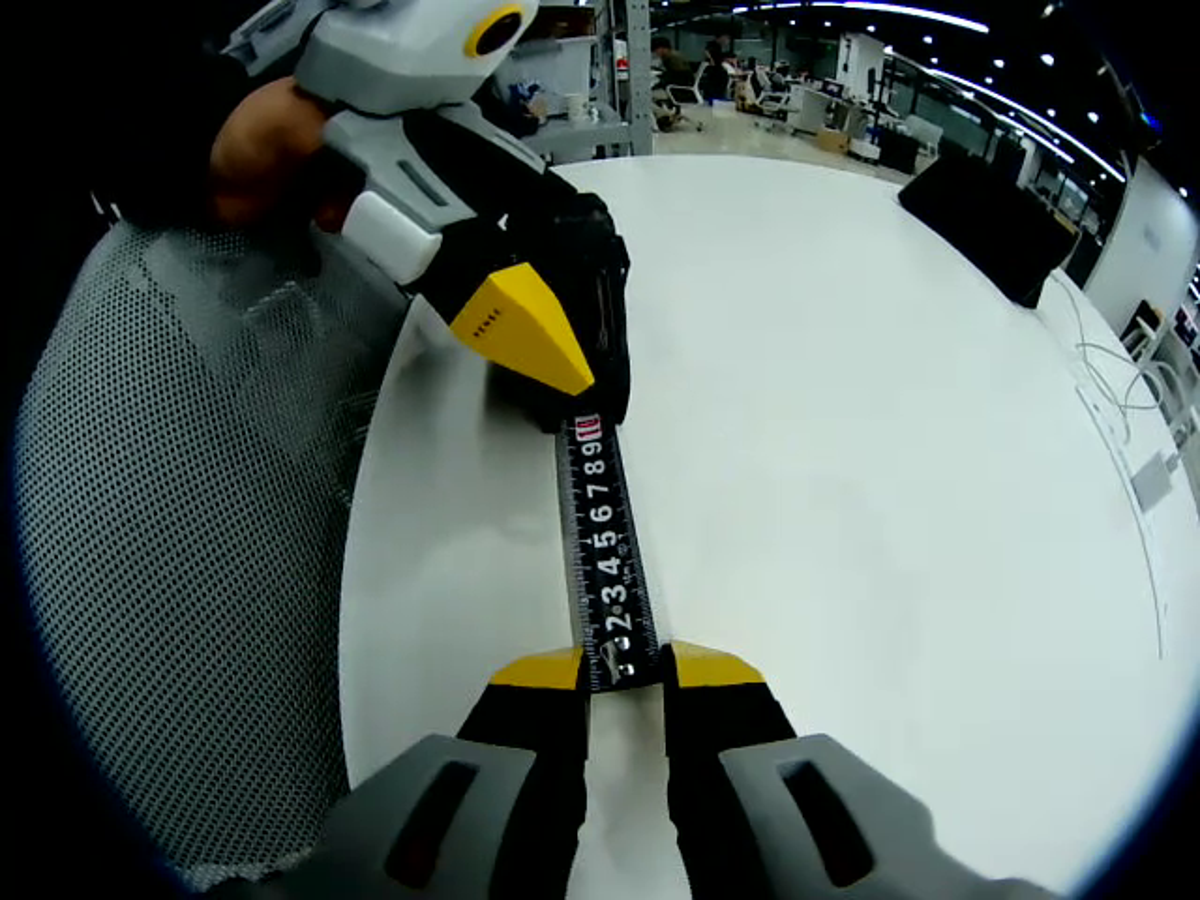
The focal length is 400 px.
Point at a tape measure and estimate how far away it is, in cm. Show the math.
Position in the image: (606, 580)
Opposite edges: (567, 560), (637, 546)
Size in the image = √((637 − 567)² + (560 − 546)²) = 71 px
True size ≈ 2.4 cm
Depth = focal length × true size / size in the image = 400 × 2.4 / 71 = 13.5 cm
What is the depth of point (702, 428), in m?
0.171
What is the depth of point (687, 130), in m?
2.677
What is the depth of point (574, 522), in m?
0.135
